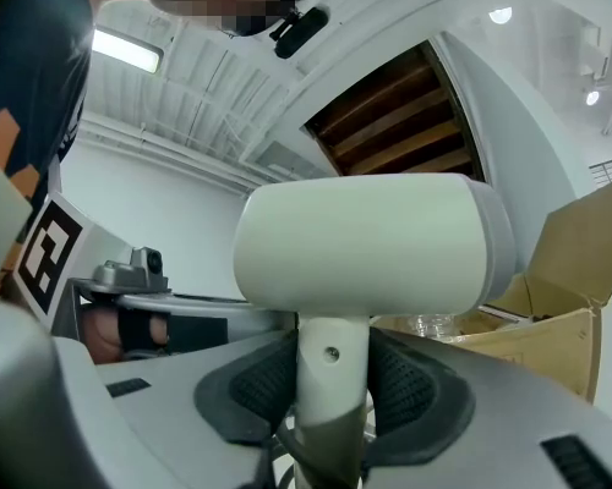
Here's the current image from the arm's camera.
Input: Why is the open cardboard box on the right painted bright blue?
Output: It isn't blue; it's plain brown.
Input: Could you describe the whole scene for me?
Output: A gripper with dark, textured fingers holds a pale object shaped like a hair dryer by its handle. An open cardboard box sits to the right, and a black-and-white square marker is on the left near part of a person. Above are white walls, a white ceiling with lights and pipes, and an opening showing brown wooden beams.
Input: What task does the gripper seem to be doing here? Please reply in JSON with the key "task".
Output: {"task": "holding a pale hair-dryer-shaped object by its handle, near an open cardboard box"}
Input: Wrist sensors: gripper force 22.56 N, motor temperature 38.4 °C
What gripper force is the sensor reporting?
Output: The gripper force is 22.56 N.
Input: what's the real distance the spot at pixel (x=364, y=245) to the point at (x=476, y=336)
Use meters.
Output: Roughly 0.36 meters.
